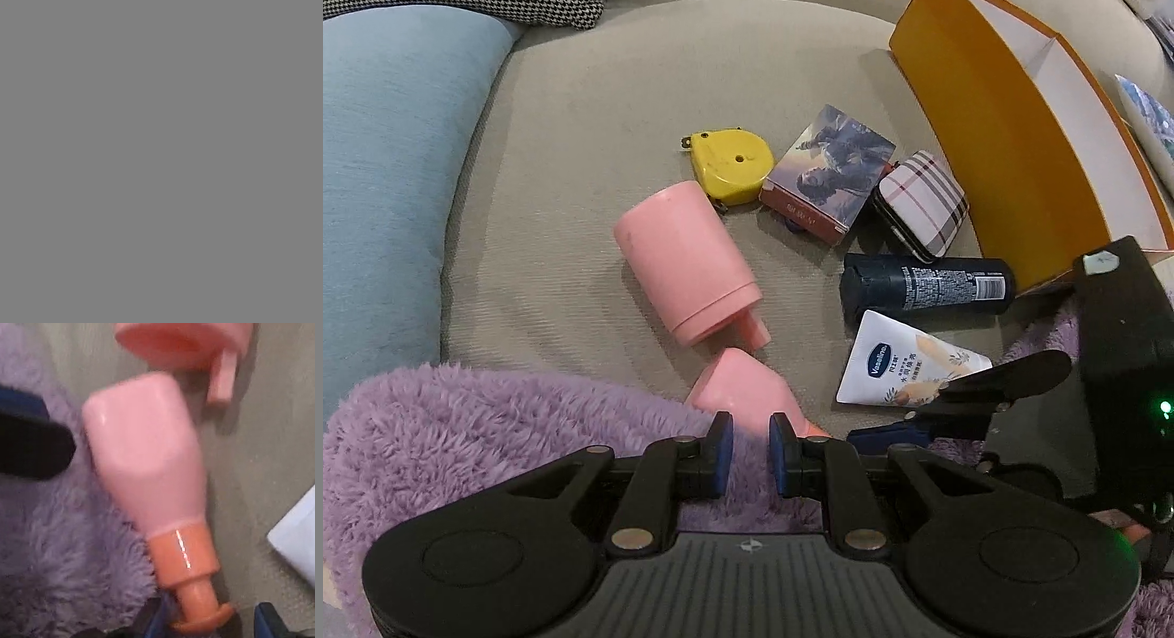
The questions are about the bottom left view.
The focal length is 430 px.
less depth (the pink bottle at (152, 461) vs the point at (237, 426))	pink bottle at (152, 461)
the point at (154, 602) camera distance (millimeters)	133
the point at (127, 553) range from camera (millimeters)	144
estimated depth of the point at (98, 513) (millimeters)	145
closest between the point at (145, 435) and the point at (63, 338)	point at (145, 435)
the pink bottle at (152, 461) / the point at (154, 602) distance (millimeters)	46
the point at (98, 513) distance from the point at (127, 553) (millimeters)	17
